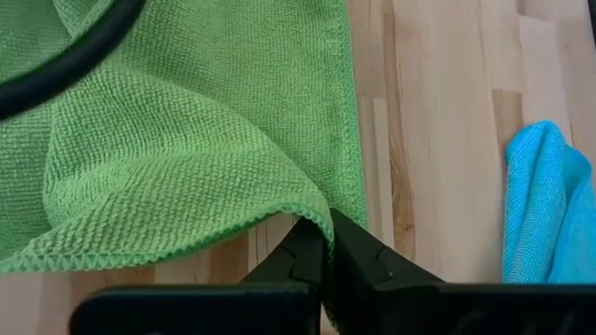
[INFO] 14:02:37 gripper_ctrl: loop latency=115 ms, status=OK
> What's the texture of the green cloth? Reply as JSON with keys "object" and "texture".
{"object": "green cloth", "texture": "ribbed, nubby weave"}
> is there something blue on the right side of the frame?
yes, a blue cloth
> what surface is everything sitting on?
light wood-strip surface
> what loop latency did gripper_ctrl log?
The logged loop latency was 115 ms.
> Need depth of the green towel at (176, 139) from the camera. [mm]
118 mm
